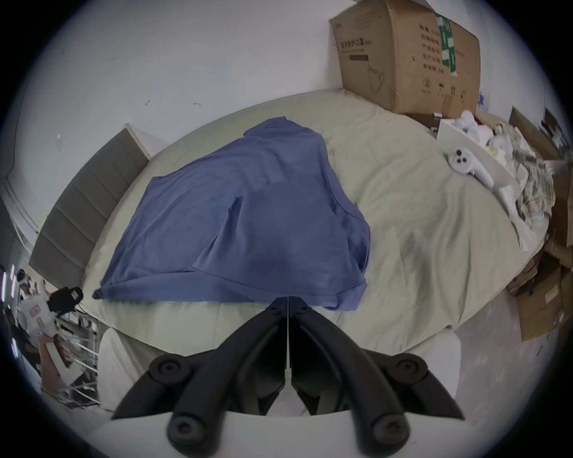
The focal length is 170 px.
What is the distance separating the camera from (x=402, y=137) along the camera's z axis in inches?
12.81

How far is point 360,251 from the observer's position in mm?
192

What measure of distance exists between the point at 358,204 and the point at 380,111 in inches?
19.14

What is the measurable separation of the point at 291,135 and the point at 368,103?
44.5 centimetres

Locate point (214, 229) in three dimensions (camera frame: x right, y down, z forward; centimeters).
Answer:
(-12.4, 0.0, 27.6)

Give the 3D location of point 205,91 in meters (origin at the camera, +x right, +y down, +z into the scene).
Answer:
(-0.500, -0.857, 0.743)

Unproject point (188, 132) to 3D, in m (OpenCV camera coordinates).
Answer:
(-0.688, -0.682, 0.936)

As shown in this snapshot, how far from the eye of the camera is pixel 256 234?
24.2 centimetres

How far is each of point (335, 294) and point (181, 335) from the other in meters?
0.23

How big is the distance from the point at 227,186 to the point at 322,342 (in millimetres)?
340

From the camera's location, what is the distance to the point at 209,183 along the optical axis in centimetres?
36.7

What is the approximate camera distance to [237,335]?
0.07 meters

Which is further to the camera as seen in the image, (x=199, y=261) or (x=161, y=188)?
(x=161, y=188)

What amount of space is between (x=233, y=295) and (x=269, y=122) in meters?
0.52

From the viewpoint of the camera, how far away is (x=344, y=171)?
11.35 inches

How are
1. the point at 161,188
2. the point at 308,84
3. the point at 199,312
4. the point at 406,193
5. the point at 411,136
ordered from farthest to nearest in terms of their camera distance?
the point at 308,84, the point at 161,188, the point at 411,136, the point at 406,193, the point at 199,312

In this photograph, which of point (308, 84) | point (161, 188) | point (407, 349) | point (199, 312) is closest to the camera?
point (407, 349)

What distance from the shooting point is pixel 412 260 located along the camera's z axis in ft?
0.55

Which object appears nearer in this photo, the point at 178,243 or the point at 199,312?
the point at 199,312

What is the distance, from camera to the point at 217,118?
90.5cm

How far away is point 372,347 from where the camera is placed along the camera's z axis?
130 mm

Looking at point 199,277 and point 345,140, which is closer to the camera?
point 199,277

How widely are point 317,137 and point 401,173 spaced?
0.699ft
